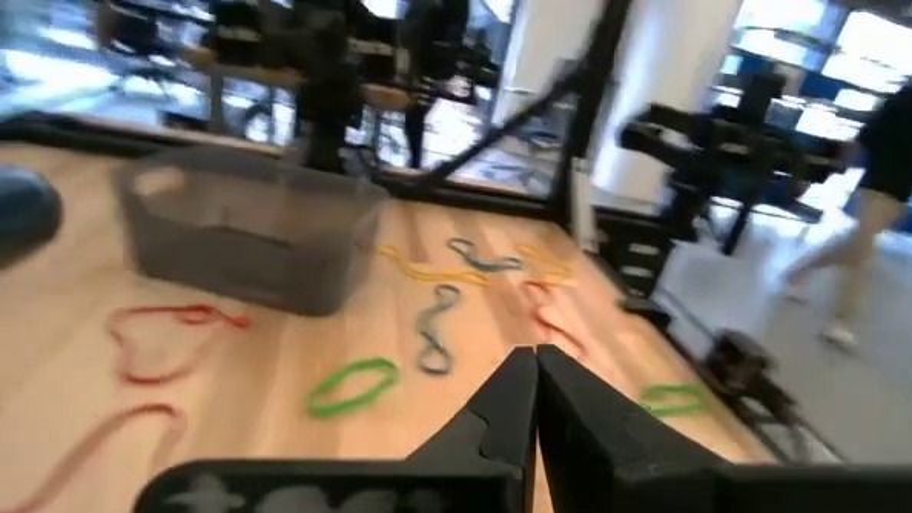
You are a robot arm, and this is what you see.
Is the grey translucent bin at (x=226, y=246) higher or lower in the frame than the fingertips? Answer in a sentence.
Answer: The grey translucent bin at (x=226, y=246) is higher in the frame.
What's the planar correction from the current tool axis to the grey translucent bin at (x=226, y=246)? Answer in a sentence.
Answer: You'd move 220 millimeters left and 50 millimeters down.
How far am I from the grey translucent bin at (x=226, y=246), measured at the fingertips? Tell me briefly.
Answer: approx 355 millimeters
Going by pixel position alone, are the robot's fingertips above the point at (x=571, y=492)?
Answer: Yes.
